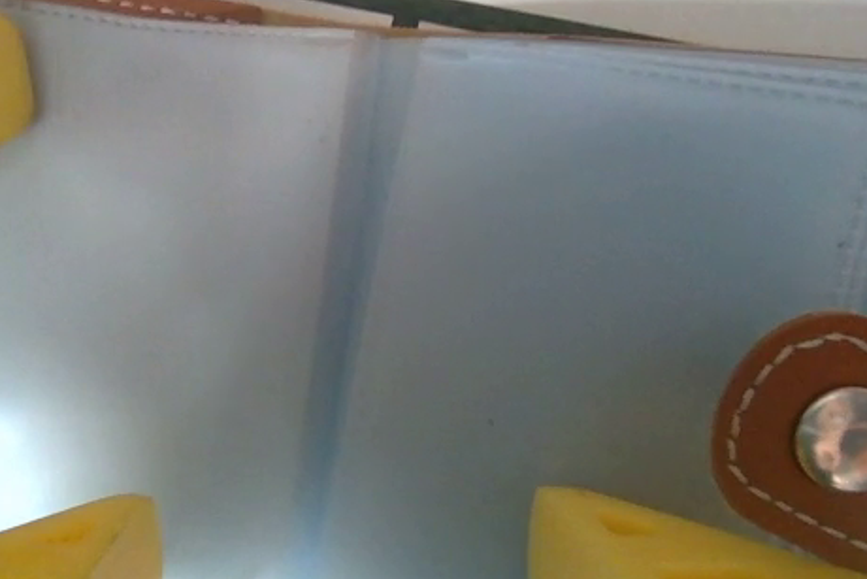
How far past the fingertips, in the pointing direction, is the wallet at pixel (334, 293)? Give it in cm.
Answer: Depth-wise, along the approach, the wallet at pixel (334, 293) lies in front of the fingers by 2.5 centimetres.
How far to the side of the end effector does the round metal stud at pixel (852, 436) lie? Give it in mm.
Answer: Seen from the wrist camera, the round metal stud at pixel (852, 436) is offset from the fingertips by 60 millimetres to the right.
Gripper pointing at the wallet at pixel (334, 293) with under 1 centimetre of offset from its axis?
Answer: No
